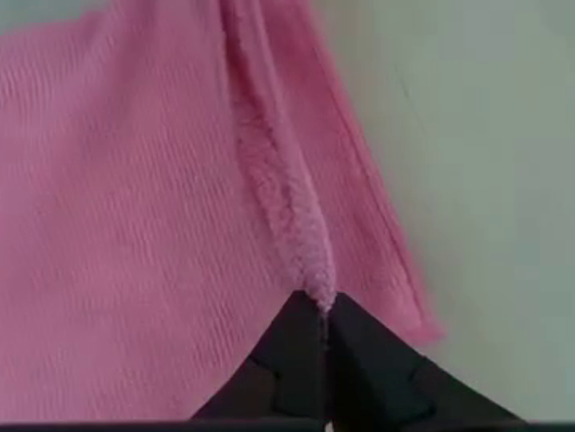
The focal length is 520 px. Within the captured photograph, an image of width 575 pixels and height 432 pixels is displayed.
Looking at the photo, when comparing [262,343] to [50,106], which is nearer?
[262,343]

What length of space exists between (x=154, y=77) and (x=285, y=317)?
111mm

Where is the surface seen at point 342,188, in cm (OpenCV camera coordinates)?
(1.7, -0.9, 16.3)

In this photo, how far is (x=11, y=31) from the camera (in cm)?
18.2

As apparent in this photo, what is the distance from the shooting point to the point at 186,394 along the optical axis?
0.160 meters

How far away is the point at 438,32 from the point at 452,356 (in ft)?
0.338

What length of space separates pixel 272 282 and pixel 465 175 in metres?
0.069

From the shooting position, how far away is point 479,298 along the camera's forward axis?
158 mm

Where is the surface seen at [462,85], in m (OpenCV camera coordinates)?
(0.056, -0.042, 0.167)

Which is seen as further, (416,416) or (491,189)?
(491,189)

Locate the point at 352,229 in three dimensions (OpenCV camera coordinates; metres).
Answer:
(0.020, 0.004, 0.161)

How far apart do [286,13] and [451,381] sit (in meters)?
0.137

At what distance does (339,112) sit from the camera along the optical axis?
16.6cm

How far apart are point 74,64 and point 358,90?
97 millimetres

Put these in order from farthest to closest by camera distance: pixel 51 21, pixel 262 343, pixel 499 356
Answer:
pixel 51 21 → pixel 499 356 → pixel 262 343

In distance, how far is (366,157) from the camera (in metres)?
0.164

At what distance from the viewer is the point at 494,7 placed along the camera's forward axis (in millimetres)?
170

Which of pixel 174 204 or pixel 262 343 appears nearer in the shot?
pixel 262 343

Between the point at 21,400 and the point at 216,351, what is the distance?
2.66 inches

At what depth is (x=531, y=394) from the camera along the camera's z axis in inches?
5.98

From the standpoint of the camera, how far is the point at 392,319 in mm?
156

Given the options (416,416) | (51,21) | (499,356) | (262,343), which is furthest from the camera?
(51,21)

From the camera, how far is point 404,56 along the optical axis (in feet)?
0.561
